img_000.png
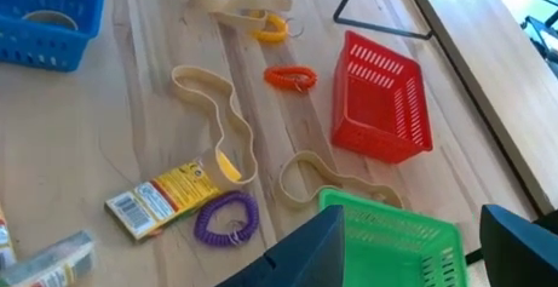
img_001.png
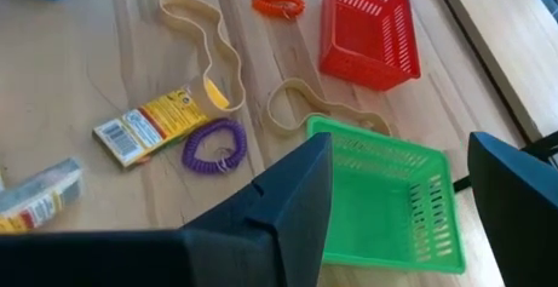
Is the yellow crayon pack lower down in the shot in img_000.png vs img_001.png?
yes

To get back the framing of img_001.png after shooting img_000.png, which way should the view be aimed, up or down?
down

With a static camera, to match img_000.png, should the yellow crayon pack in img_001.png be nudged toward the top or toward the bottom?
toward the bottom

